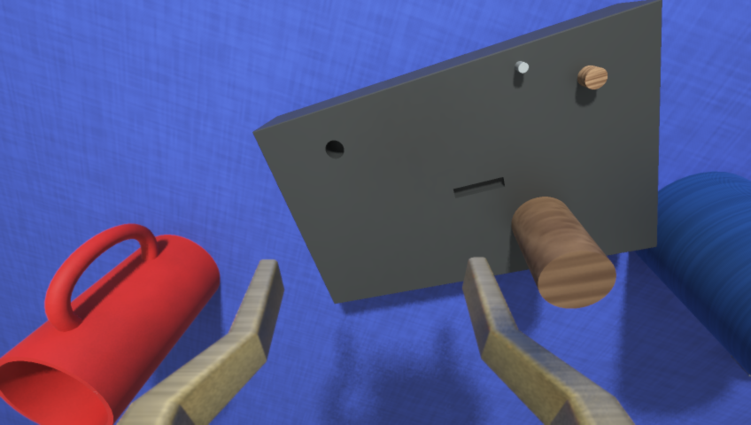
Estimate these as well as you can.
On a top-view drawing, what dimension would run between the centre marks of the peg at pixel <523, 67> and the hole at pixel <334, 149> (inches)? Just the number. 3.7
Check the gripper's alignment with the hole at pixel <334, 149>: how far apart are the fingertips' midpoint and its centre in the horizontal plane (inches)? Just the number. 1.3
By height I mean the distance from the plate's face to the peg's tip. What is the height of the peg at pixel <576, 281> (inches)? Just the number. 2.0
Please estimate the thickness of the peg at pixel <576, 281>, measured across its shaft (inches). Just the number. 1.2
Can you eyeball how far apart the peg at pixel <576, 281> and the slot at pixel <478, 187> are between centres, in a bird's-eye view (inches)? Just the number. 1.6
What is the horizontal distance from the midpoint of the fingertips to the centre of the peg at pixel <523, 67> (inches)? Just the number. 3.1
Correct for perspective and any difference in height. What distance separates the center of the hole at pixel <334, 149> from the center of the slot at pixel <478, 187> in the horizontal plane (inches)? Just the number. 3.1
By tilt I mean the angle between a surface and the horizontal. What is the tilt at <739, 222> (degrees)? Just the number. 90
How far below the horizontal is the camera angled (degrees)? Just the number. 61
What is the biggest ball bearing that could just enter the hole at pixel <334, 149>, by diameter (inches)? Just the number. 0.4
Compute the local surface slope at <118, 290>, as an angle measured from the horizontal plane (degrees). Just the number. 90
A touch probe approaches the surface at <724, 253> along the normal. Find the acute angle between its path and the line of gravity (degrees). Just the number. 90
